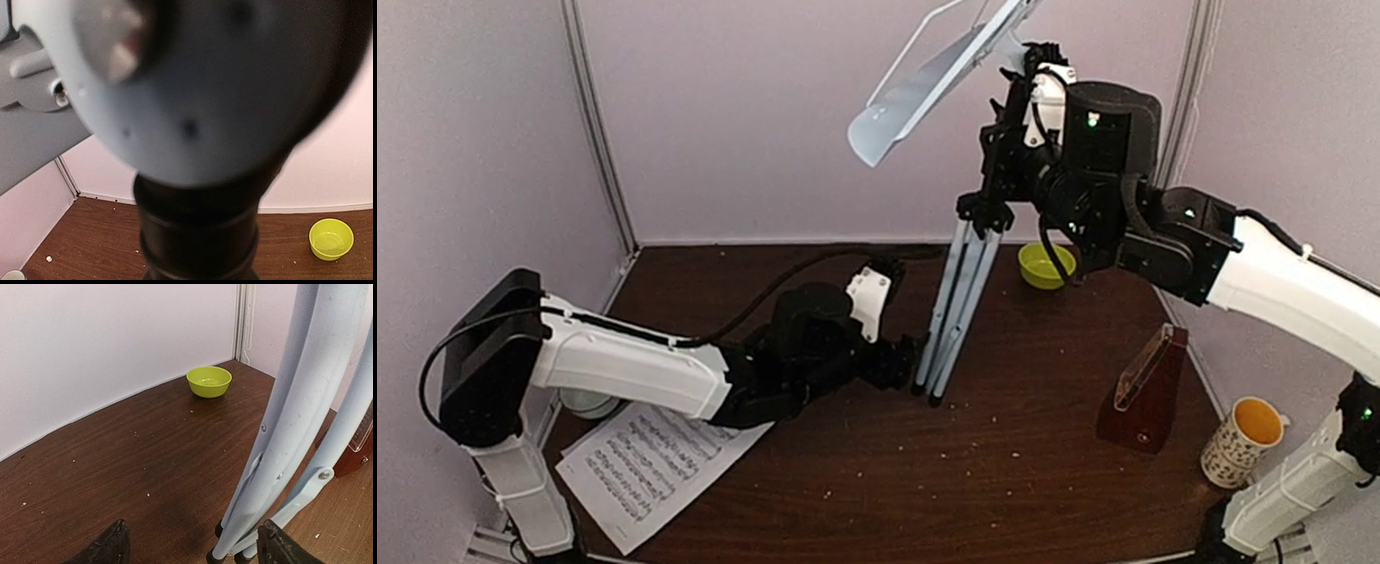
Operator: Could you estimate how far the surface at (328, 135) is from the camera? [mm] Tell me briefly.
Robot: About 481 mm.
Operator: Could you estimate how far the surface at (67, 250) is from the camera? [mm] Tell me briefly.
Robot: About 602 mm.
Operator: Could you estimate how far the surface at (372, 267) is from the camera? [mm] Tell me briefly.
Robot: About 361 mm.
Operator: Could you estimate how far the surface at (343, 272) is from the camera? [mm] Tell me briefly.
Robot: About 386 mm.
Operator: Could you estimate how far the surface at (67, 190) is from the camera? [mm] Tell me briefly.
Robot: About 852 mm.
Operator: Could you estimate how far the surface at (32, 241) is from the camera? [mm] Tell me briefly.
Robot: About 630 mm.
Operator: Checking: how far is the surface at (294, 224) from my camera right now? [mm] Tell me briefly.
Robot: 557 mm or so.
